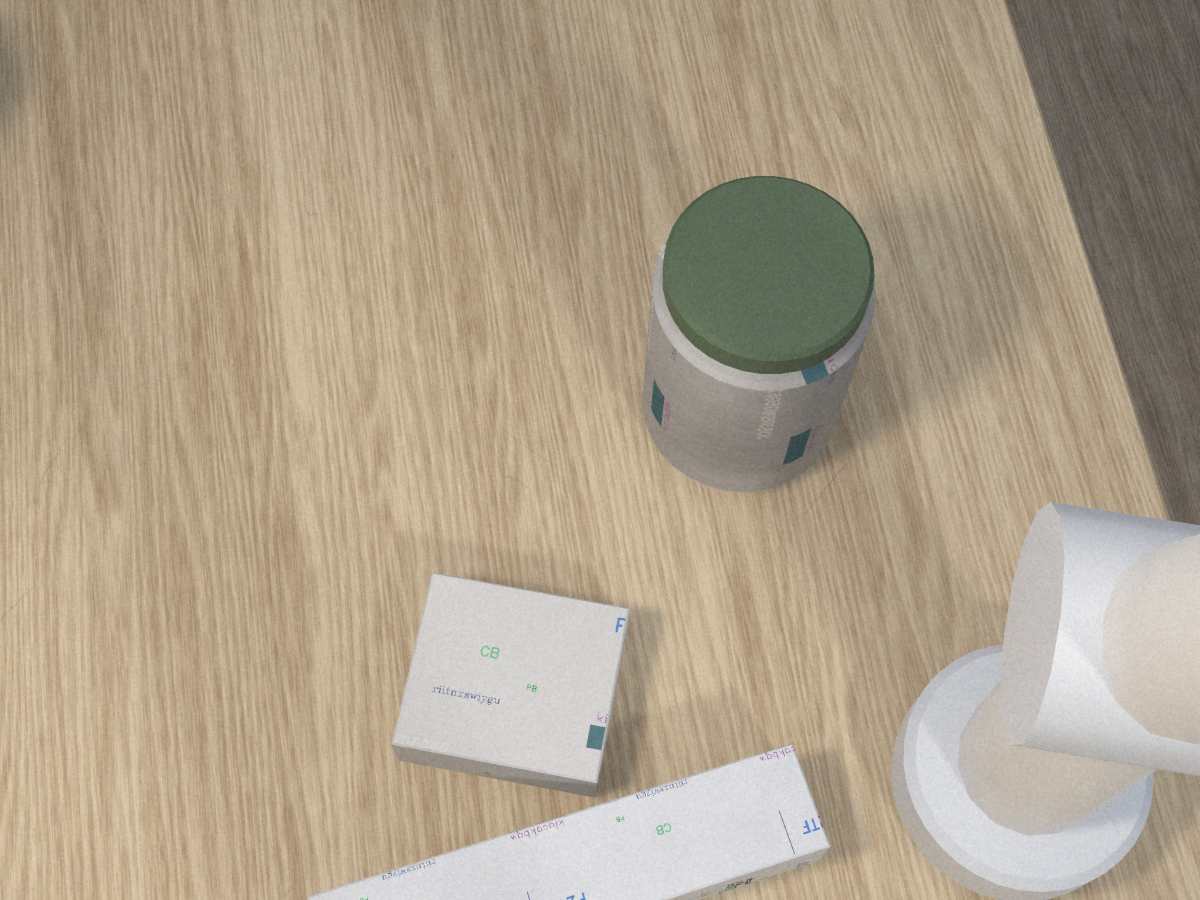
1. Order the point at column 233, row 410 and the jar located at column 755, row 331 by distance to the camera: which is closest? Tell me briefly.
Going with the jar located at column 755, row 331.
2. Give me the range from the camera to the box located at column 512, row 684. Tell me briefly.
Approximately 0.663 m.
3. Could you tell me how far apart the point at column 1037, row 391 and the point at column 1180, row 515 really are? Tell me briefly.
About 1.046 m, straight-line.
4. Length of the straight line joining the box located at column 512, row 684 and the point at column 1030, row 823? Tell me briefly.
Approximately 0.203 m.
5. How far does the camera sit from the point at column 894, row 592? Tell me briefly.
That's 0.712 m.
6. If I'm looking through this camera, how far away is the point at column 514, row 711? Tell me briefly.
Roughly 0.659 m from the viewpoint.
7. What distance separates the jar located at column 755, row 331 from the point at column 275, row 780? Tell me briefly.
approx 0.265 m
